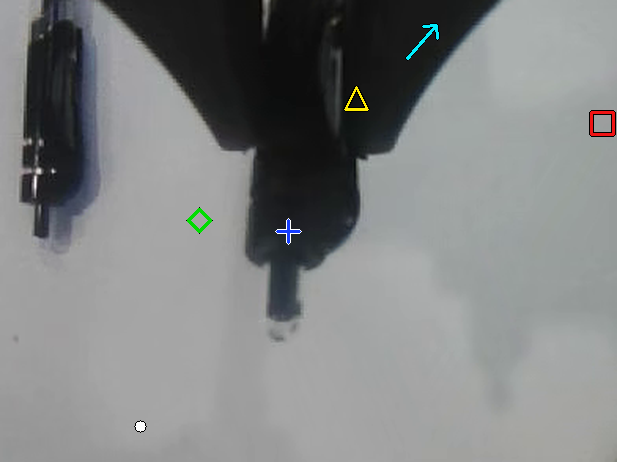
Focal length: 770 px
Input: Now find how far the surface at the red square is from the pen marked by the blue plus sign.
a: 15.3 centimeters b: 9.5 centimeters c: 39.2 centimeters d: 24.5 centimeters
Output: a
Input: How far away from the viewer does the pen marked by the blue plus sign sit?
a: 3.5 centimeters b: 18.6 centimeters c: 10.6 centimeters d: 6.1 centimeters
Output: c
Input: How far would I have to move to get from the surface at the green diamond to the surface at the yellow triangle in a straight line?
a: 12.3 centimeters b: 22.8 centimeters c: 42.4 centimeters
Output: a
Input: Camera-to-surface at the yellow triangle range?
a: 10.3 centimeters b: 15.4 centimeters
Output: a
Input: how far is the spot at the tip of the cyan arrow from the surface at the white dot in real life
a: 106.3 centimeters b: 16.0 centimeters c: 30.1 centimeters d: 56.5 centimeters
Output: b
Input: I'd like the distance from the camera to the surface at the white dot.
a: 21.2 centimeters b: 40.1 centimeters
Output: a
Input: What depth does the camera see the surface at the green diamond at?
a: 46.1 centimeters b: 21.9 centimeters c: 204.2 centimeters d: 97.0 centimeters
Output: b
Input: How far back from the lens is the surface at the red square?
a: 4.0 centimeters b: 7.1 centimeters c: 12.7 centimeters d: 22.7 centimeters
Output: d
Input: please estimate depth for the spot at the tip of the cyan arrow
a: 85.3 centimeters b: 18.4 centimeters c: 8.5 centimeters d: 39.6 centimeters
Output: c
